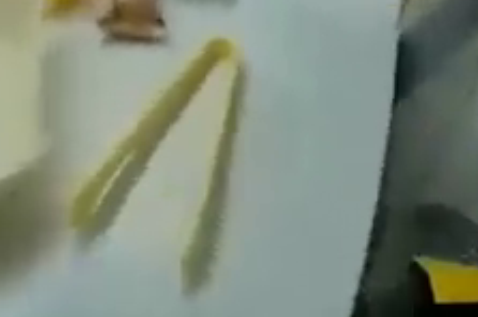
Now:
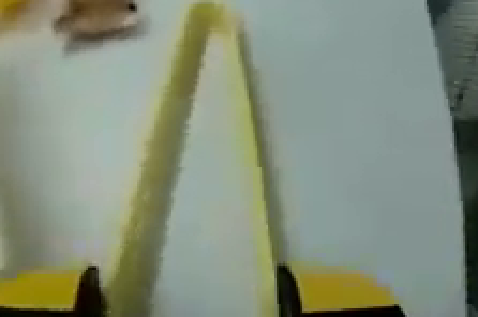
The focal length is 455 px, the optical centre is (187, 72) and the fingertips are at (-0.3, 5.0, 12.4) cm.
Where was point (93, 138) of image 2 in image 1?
[109, 110]
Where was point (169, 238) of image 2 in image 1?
[128, 199]
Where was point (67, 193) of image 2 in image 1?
[78, 148]
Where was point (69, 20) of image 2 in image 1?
[110, 21]
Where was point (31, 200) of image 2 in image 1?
[54, 147]
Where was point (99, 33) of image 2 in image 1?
[132, 36]
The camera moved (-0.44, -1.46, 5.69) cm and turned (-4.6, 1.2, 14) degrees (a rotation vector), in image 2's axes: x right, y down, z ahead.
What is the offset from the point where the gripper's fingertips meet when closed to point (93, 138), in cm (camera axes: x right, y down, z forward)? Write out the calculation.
Same point in image 1: (109, 110)
Lens distortion: small
Corrected for the turn = (109, 110) rotated by (4.6, -1.2, -14) degrees = (107, 93)
Disparity in y = 93 - 138 = -45 px
Pixels from centre = 93 - 72 = 21 px
Depth = (focal length · move down - pixels from centre · move ahead) / disparity = (455 · (-1.46) - 21 · 5.69) / (-45) = (-664.3 - 119.49) / (-45) = -783.79 / (-45) = 17.4 cm
Right of the camera = (x - centre x) · depth / focal length = (93 - 187) · 17.4 / 455 = -3.6 cm
Down from the camera = (y - centre y) · depth / focal length = (138 - 72) · 17.4 / 455 = 2.5 cm
From the fingertips = (right, down, depth) - fingertips = (-3.6, 2.5, 17.4) - (-0.3, 5.0, 12.4) = (-3.3, -2.5, 5.0) cm
If I closed now, would that point be between the fingertips? no
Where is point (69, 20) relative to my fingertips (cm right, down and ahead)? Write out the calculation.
Same point in image 1: (110, 21)
Lens distortion: too large to triangulate
Depth ≈ 20.2 cm
Right of the camera ≈ -5.4 cm
Down from the camera ≈ -2.4 cm
From the fingertips = (right, down, depth) - fingertips = (-5.4, -2.4, 20.2) - (-0.3, 5.0, 12.4) = (-5.1, -7.4, 7.8) cm
If I closed now, would that point be between the fingertips? no
